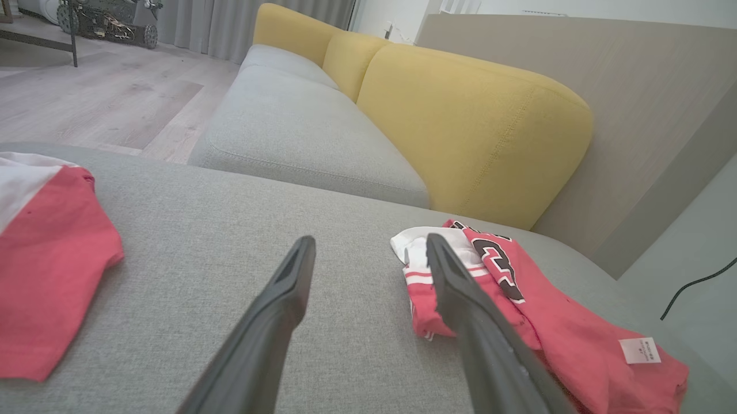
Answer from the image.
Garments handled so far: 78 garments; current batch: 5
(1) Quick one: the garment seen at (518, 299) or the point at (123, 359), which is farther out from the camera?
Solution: Depth comparison of the point at (123, 359) and the garment seen at (518, 299): the farther is the garment seen at (518, 299).
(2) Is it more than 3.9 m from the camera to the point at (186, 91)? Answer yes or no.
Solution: no
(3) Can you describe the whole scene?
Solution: A two-fingered gripper reaches over a grey sofa seat, with a red and white garment between and beyond its fingers and another red and white piece of cloth at the left edge. Behind them, the sofa continues with yellow backrests beside a beige panel. A pale wood-look floor and grey curtains are visible in the background.
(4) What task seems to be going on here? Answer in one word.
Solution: Folding
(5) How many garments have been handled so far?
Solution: So far, 78 garments have been handled.
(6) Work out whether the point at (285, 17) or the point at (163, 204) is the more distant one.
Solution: Depth comparison of the point at (285, 17) and the point at (163, 204): the farther is the point at (285, 17).
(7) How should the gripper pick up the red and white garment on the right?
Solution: Pinch a raised fold of the fabric gently and lift it slowly so it doesn't snag or drag on the seat.
